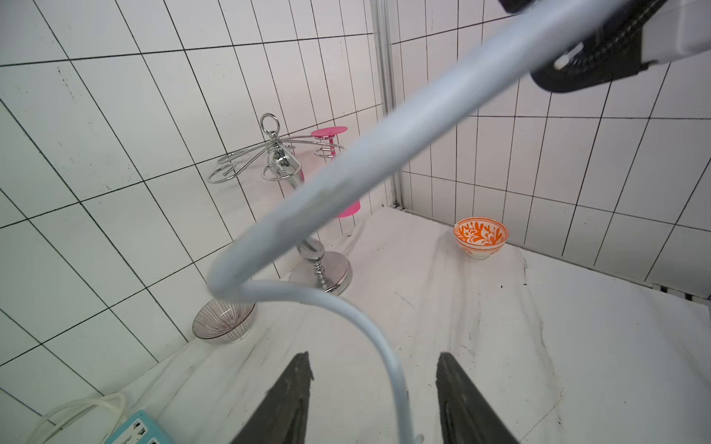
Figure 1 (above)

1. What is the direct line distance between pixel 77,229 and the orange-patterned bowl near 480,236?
28.7 inches
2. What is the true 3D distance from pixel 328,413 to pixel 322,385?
1.5 inches
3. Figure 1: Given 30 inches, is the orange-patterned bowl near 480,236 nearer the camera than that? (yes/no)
yes
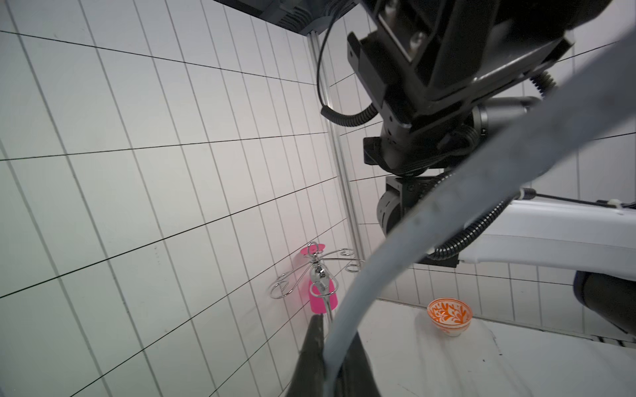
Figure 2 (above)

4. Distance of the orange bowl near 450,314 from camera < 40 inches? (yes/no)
yes
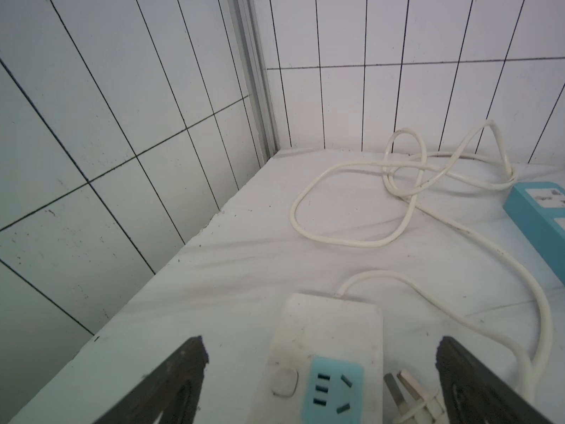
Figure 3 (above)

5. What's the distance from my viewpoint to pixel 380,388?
5.2 inches
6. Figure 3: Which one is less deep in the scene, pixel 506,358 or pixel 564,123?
pixel 506,358
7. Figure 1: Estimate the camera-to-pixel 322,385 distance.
15.0 inches
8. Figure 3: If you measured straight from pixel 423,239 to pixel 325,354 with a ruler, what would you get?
6.6 inches
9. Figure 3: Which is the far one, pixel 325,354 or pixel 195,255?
pixel 195,255
